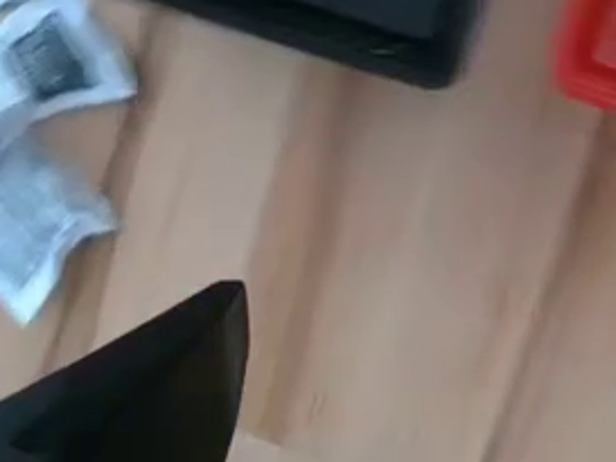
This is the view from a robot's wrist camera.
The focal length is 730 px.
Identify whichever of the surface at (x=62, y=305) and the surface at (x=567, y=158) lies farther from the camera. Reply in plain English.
Comparing the surface at (x=62, y=305) with the surface at (x=567, y=158), the object at greater depth is the surface at (x=62, y=305).
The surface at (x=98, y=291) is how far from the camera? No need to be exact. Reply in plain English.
The camera sees the surface at (x=98, y=291) at a depth of 258 millimetres.
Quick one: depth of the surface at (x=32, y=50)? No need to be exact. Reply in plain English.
The surface at (x=32, y=50) is at a depth of 243 millimetres.
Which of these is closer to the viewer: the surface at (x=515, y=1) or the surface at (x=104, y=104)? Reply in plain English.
Checking the surface at (x=515, y=1) against the surface at (x=104, y=104), the one with less depth is the surface at (x=515, y=1).
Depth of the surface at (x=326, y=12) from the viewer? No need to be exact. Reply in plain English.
The estimated depth of the surface at (x=326, y=12) from the camera is 223 millimetres.
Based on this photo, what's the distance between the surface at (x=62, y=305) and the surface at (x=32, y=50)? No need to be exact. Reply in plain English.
Straight-line distance, the surface at (x=62, y=305) to the surface at (x=32, y=50): 85 millimetres.
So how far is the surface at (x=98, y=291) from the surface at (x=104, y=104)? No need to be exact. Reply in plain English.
The surface at (x=98, y=291) and the surface at (x=104, y=104) sit about 63 millimetres from each other.
